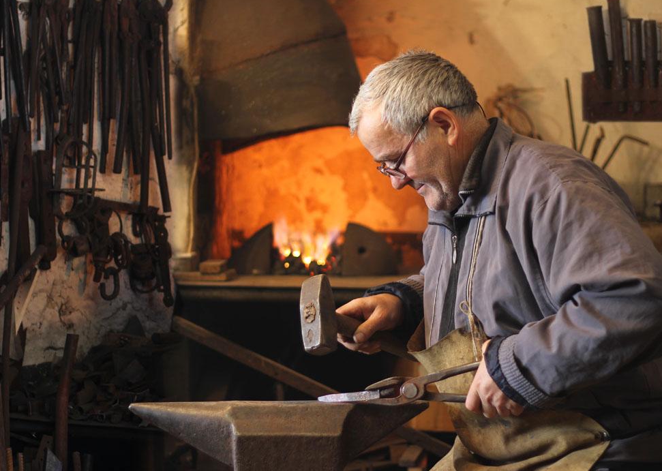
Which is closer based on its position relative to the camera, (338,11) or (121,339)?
(121,339)

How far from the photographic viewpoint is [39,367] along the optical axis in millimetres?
3717

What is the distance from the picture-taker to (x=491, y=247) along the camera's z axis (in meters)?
1.99

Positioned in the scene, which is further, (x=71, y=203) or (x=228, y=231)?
(x=228, y=231)

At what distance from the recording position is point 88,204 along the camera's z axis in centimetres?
391

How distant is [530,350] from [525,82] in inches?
160

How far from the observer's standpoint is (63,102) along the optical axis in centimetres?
370

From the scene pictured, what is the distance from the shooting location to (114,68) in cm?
411

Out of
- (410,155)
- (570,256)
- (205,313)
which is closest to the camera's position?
(570,256)

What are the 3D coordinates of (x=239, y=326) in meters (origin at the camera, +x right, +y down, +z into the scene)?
(-0.60, 0.59, 5.21)

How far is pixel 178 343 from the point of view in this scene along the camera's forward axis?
14.5 feet

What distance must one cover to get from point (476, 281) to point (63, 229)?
2463 mm

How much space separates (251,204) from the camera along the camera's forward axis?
19.3ft

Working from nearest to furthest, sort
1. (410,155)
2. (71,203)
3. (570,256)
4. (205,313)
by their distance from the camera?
(570,256) → (410,155) → (71,203) → (205,313)

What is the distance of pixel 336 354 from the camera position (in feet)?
17.8

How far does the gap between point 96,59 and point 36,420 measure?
183cm

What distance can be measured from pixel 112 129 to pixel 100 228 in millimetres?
556

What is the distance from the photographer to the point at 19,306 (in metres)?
3.56

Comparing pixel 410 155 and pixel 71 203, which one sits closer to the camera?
pixel 410 155

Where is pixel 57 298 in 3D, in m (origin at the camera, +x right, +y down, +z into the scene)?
(-1.33, 0.31, 3.85)

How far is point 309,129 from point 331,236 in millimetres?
817

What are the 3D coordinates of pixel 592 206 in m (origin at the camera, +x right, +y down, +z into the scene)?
(0.57, -0.06, 1.72)

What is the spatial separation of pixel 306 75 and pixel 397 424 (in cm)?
364
